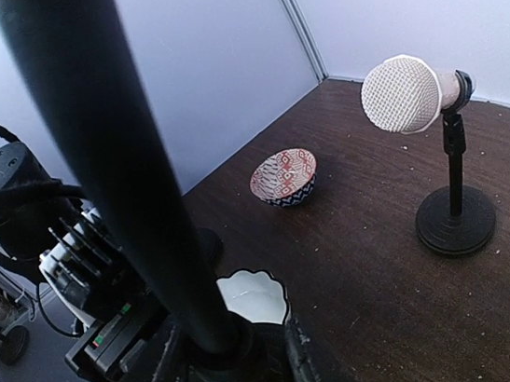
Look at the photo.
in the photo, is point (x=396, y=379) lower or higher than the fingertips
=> Point (x=396, y=379) is lower in the photo.
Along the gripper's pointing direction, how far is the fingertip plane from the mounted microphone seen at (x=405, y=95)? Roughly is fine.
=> 4 in or so.
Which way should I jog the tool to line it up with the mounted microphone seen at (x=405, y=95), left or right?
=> Right, judging by the image.
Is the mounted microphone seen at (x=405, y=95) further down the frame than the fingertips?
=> No.
